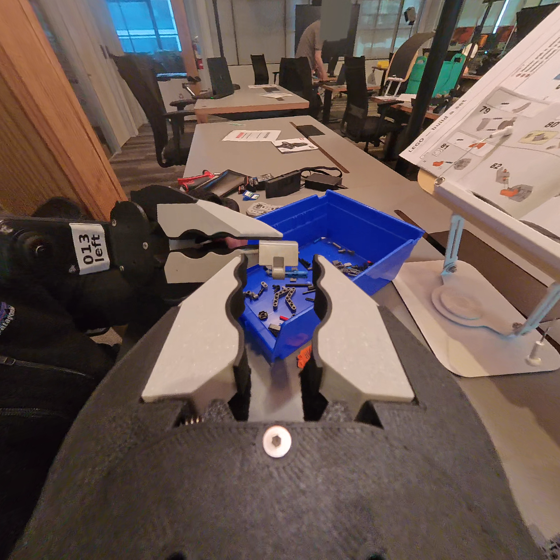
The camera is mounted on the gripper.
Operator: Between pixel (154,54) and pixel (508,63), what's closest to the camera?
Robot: pixel (508,63)
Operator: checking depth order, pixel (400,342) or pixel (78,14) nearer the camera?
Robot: Pixel (400,342) is the nearer one.
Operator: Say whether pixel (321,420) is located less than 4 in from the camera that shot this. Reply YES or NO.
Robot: YES
